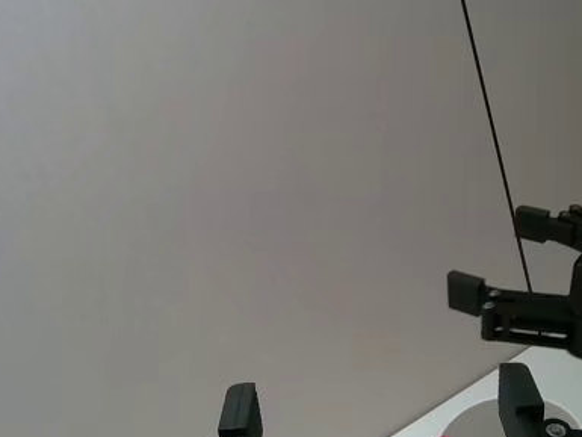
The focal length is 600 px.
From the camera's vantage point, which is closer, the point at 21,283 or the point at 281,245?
the point at 21,283

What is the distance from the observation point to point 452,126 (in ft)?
1.873

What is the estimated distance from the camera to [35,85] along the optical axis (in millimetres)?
431

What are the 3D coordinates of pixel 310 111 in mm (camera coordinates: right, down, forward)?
(18, -92, 512)

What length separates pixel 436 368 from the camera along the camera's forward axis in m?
0.616

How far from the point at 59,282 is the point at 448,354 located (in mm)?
386

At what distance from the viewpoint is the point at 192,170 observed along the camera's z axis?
0.484m

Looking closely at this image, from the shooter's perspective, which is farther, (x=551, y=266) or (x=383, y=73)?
(x=551, y=266)

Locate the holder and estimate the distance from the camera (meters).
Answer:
[476,430], 0.388 meters

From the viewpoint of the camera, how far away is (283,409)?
55.6 cm

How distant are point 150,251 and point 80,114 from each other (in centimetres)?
11.7

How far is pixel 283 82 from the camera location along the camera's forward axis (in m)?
0.498

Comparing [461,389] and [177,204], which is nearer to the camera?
[177,204]

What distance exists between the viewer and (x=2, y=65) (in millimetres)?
421

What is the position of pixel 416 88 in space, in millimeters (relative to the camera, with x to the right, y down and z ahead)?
(118, -122, 547)

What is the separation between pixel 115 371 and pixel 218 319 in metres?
0.090

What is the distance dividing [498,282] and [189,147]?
1.189 ft

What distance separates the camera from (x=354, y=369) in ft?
1.901
